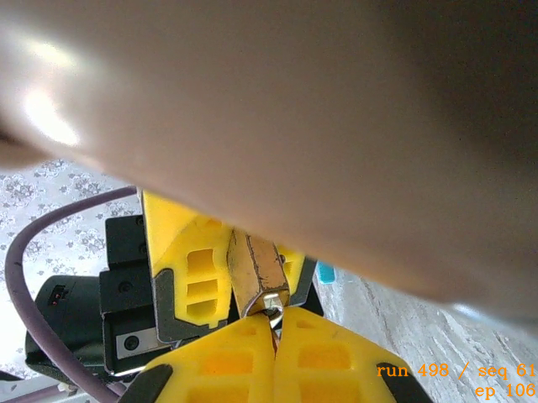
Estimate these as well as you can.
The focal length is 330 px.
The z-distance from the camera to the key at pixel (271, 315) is 0.086 m.
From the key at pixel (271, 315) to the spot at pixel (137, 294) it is 0.086 m.
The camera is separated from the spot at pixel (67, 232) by 0.671 m.
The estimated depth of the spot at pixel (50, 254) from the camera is 0.674 m.
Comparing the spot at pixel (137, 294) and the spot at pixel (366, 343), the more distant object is the spot at pixel (137, 294).
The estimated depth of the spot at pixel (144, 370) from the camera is 0.062 m.
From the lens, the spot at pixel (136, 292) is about 0.147 m away.
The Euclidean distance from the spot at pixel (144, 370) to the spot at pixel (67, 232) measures 0.726 m.
